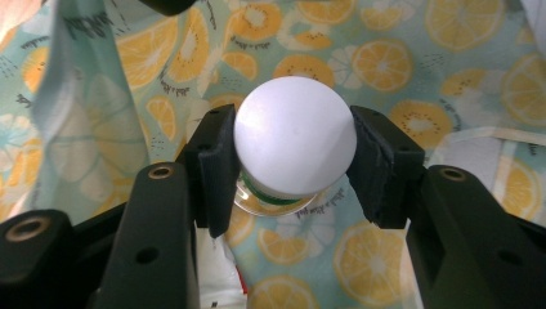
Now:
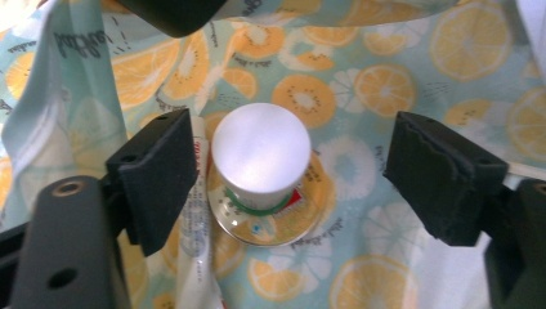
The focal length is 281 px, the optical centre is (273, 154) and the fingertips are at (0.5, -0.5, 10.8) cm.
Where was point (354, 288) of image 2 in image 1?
[356, 251]
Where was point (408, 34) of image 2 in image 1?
[404, 7]
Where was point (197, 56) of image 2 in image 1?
[197, 39]
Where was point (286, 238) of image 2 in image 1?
[292, 208]
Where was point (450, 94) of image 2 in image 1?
[445, 65]
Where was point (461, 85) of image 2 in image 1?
[456, 56]
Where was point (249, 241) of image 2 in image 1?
[257, 212]
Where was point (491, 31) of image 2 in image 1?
out of view
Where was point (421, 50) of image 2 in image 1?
[417, 23]
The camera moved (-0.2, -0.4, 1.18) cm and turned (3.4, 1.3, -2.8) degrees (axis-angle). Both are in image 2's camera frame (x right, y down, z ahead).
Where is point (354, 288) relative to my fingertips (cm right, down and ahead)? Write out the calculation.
Match in image 1: (356, 251)
Lens distortion: small
With the camera's turn undone = (356, 251) rotated by (-3.4, -1.3, 2.8) degrees = (346, 273)
Parallax in y = 273 − 288 = -15 px
Pixels from centre = 273 − 154 = 119 px
Depth = (focal length × move down − pixels from centre × move ahead) / parallax = (281 × (-0.4) − 119 × 1.18) / (-15) = (-112.4 − 140.42) / (-15) = -252.82 / (-15) = 16.9 cm
Right of the camera = (x − centre x) × depth / focal length = (354 − 273) × 16.9 / 281 = 4.9 cm
Down from the camera = (y − centre y) × depth / focal length = (288 − 154) × 16.9 / 281 = 8.1 cm
From the fingertips = (right, down, depth) − fingertips = (4.9, 8.1, 16.9) − (0.5, -0.5, 10.8) = (4.4, 8.6, 6.1) cm
Between the fingers? no
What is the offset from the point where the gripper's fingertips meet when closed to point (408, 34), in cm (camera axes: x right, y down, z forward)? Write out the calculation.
Match in image 1: (404, 7)
Lens distortion: small
With the camera's turn undone = (404, 7) rotated by (-3.4, -1.3, 2.8) degrees = (399, 35)
Parallax in x = 399 − 408 = -9 px, too small to triangulate
Depth by eye ≈ 22.2 cm
Right of the camera ≈ 10.9 cm
Down from the camera ≈ -9.6 cm
From the fingertips = (right, down, depth) − fingertips = (10.9, -9.6, 22.2) − (0.5, -0.5, 10.8) = (10.4, -9.1, 11.4) cm
Between the fingers? no
